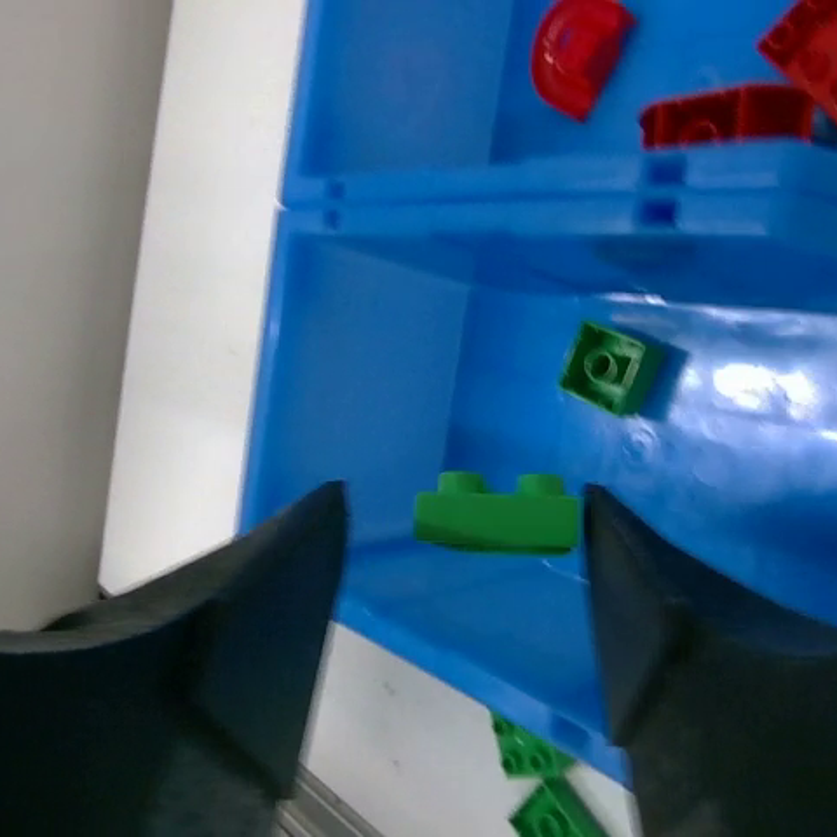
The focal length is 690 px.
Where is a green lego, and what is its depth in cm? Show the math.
Pixel: (609, 374)
Endpoints: (571, 354), (651, 386)
Span in the image = √((651 - 571)² + (386 - 354)²) = 86 px
Actual span ≈ 3.6 cm
Distance from the camera = focal length × actual span / span in the image = 690 × 3.6 / 86 = 28.9 cm
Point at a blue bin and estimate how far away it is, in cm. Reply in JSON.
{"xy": [462, 222], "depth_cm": 21.6}
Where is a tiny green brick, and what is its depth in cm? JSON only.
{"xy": [551, 811], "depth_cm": 30.4}
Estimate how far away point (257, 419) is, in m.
0.285
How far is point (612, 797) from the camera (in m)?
0.295
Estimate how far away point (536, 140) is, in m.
0.334
